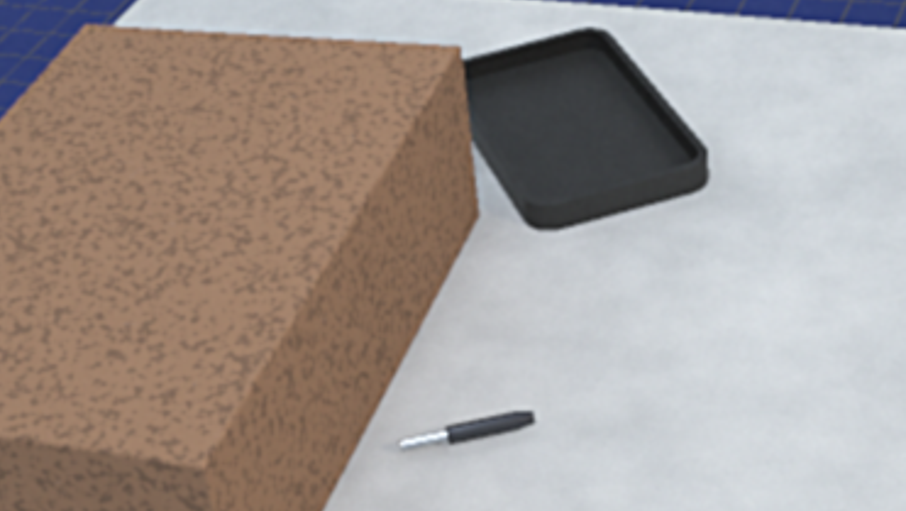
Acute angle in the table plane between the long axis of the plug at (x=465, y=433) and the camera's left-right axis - 12°
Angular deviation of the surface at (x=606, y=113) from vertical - 90°
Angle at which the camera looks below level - 35°
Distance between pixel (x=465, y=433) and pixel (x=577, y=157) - 18.5 cm
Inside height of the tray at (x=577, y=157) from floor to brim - 0.9 cm
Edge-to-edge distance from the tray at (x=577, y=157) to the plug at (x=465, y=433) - 12.0 cm
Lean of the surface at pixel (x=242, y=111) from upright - 90°
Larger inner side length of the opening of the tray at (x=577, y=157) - 12.5 cm
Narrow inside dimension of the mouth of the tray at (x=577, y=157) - 7.4 cm
